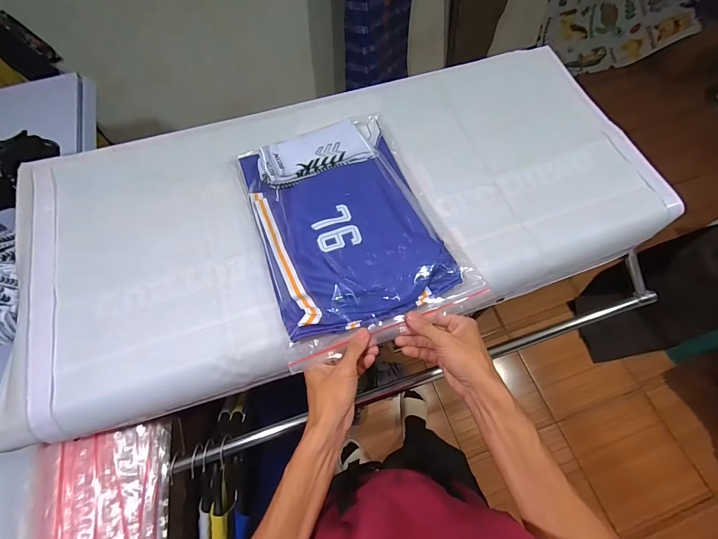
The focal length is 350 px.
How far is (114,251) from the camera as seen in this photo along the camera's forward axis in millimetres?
534

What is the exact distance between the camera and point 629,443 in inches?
53.21

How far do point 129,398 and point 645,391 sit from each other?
1708mm

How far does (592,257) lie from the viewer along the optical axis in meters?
0.559

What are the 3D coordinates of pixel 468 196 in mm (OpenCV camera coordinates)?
(182, -122, 582)

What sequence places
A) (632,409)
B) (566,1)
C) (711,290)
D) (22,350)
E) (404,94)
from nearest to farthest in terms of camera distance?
(22,350) → (404,94) → (711,290) → (632,409) → (566,1)

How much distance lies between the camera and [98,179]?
1.896ft

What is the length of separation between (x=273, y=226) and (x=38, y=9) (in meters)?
1.231

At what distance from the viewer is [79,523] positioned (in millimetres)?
464

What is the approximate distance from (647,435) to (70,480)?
175.3 cm

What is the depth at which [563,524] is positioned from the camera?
0.347 m

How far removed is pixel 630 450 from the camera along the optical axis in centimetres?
134.6

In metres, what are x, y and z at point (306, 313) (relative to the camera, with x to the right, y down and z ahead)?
(-0.069, 0.058, 0.462)

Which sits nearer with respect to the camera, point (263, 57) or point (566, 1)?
point (263, 57)

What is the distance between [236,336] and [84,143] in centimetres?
64.6

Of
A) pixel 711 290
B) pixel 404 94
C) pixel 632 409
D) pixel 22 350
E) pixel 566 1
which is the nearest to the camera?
pixel 22 350

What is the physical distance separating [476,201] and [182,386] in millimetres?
521

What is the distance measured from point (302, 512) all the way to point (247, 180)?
1.556 feet

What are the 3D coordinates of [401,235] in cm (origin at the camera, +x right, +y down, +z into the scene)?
(6.3, -5.1, 52.3)

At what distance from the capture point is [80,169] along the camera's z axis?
0.579 meters

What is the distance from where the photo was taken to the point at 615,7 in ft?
6.506

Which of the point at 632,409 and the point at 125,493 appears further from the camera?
the point at 632,409
